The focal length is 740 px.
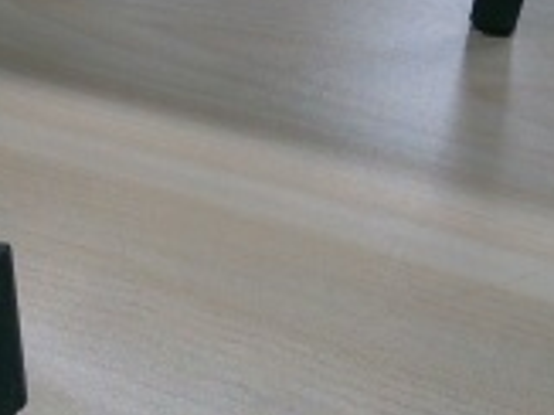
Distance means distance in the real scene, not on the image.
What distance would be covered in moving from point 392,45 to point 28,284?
14.2 cm

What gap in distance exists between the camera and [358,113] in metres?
0.227

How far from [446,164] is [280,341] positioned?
0.076m

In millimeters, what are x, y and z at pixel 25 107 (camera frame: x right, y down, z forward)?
(-78, -31, 229)

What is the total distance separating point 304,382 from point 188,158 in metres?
0.079

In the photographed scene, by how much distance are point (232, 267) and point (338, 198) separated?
3.6cm

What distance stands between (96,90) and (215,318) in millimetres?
96

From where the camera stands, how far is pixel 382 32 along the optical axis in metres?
0.256

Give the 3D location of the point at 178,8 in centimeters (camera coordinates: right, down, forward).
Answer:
(-3.6, -7.1, 26.6)

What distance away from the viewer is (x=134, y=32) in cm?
25.7

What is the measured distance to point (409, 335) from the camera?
0.572 feet

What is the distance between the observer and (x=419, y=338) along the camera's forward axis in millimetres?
174

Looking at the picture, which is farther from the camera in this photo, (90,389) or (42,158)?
(42,158)

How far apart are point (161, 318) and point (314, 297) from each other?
3.7cm

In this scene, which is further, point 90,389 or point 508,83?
point 508,83

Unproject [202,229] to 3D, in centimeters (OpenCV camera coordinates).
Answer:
(-2.0, 0.6, 19.6)

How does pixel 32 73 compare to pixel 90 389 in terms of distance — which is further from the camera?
pixel 32 73

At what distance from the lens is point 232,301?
0.181m

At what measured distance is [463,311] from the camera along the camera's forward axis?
0.179m

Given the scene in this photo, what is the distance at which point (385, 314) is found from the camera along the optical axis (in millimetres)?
178

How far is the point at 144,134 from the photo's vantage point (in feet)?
0.724
